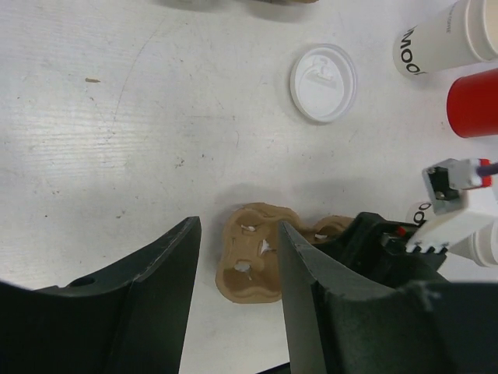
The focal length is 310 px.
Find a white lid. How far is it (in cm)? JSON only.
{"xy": [324, 74], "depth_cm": 38.6}
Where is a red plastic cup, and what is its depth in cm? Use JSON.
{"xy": [472, 97], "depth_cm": 47.6}
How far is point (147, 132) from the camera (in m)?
0.310
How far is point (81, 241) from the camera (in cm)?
28.9
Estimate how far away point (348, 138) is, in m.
0.423
